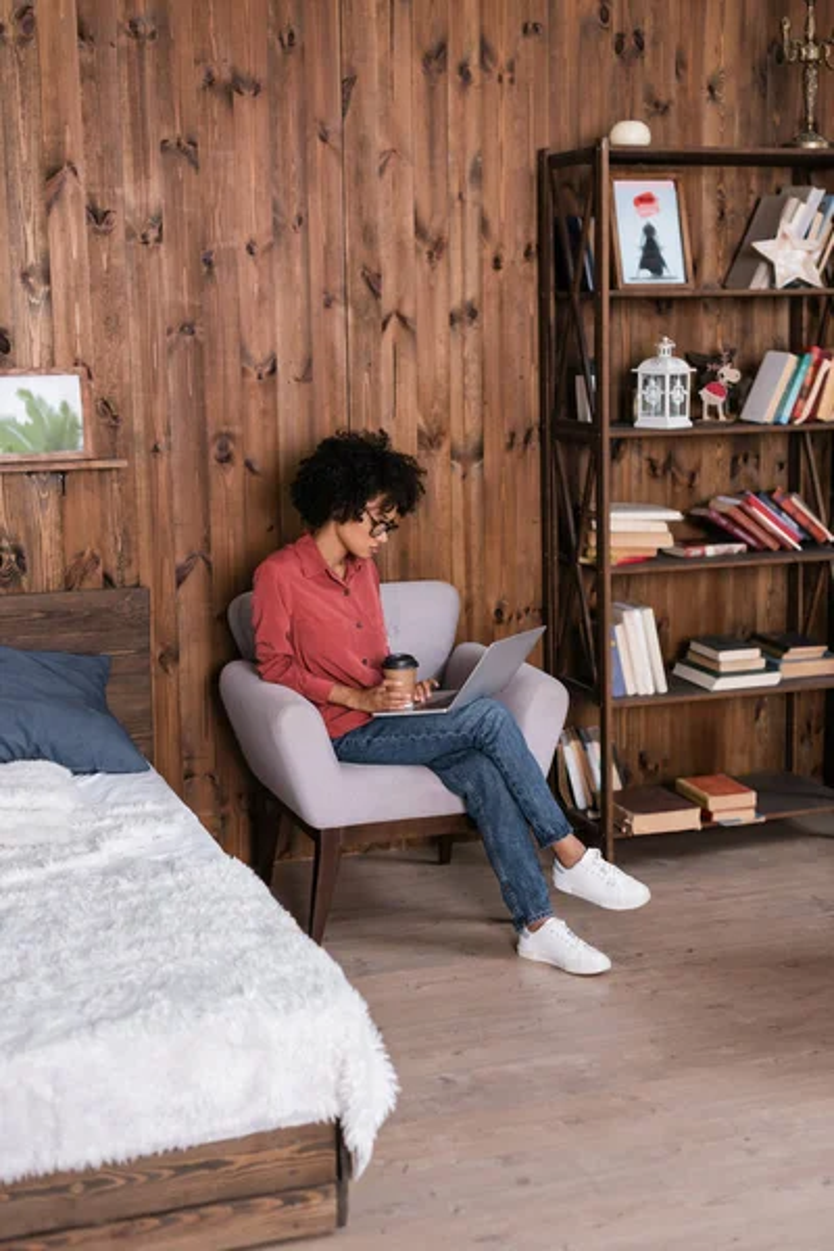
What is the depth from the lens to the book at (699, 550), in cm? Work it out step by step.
Edge pixels: (661, 553), (747, 549)
Actual size across the line of sight ≈ 23.7 cm
Apparent size = sqrt((747 - 661)^2 + (553 - 549)^2) = 86 px
Focal length ≈ 1610 px
Depth = focal length * actual size / apparent size = 1610 * 23.7 / 86 = 443.7 cm
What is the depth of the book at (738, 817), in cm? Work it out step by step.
Edge pixels: (706, 821), (764, 816)
Actual size across the line of sight ≈ 16.2 cm
Apparent size = sqrt((764 - 706)^2 + (821 - 816)^2) = 58 px
Depth = focal length * actual size / apparent size = 1610 * 16.2 / 58 = 449.7 cm
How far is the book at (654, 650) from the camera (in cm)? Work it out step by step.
Edge pixels: (644, 607), (662, 694)
Actual size across the line of sight ≈ 24.7 cm
Apparent size = sqrt((662 - 644)^2 + (694 - 607)^2) = 89 px
Depth = focal length * actual size / apparent size = 1610 * 24.7 / 89 = 446.8 cm
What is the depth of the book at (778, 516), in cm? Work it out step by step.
Edge pixels: (749, 492), (796, 547)
Actual size across the line of sight ≈ 20.4 cm
Apparent size = sqrt((796 - 749)^2 + (547 - 492)^2) = 72 px
Depth = focal length * actual size / apparent size = 1610 * 20.4 / 72 = 456.2 cm
